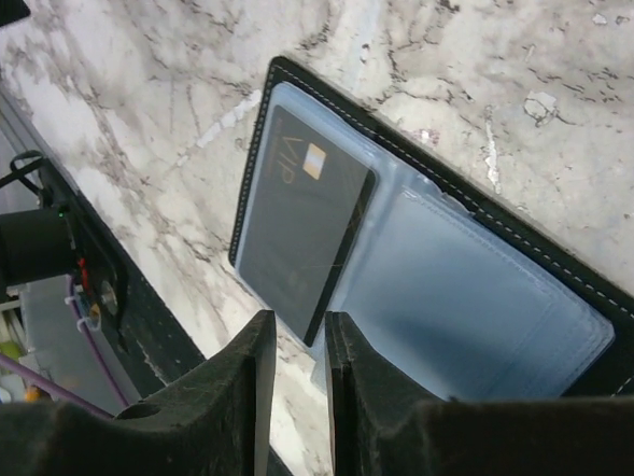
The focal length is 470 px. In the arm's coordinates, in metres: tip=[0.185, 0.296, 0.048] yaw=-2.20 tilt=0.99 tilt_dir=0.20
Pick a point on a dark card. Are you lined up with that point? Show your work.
Dark card: at (314, 187)
Where the gripper would land if it went straight down: (358, 299)
Offset right in the picture ≈ -0.021 m
Offset up in the picture ≈ 0.038 m
Picture right, in the arm's axes = (cos(yaw), sin(yaw)) = (cos(-2.20), sin(-2.20)) = (-0.589, -0.808)
Picture up, in the arm's axes = (-sin(yaw), cos(yaw)) = (0.808, -0.589)
Move = offset right * picture right + offset up * picture up = -0.021 * (-0.589, -0.808) + 0.038 * (0.808, -0.589) = (0.043, -0.005) m
New position = tip + move = (0.185, 0.296) + (0.043, -0.005) = (0.228, 0.291) m
Distance to move = sqrt(0.043^2 + (-0.005)^2) = 0.043 m
Lined up (within 0.02 m)? 0.043 >= 0.02, so no
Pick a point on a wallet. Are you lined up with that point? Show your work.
Wallet: at (371, 239)
Where the gripper would land if it went straight down: (358, 299)
Offset right in the picture ≈ 0.006 m
Offset up in the picture ≈ 0.023 m
Picture right, in the arm's axes = (cos(yaw), sin(yaw)) = (cos(-2.20), sin(-2.20)) = (-0.589, -0.808)
Picture up, in the arm's axes = (-sin(yaw), cos(yaw)) = (0.808, -0.589)
Move = offset right * picture right + offset up * picture up = 0.006 * (-0.589, -0.808) + 0.023 * (0.808, -0.589) = (0.015, -0.018) m
New position = tip + move = (0.185, 0.296) + (0.015, -0.018) = (0.200, 0.278) m
Distance to move = sqrt(0.015^2 + (-0.018)^2) = 0.023 m
Lined up (within 0.02 m)? 0.023 >= 0.02, so no
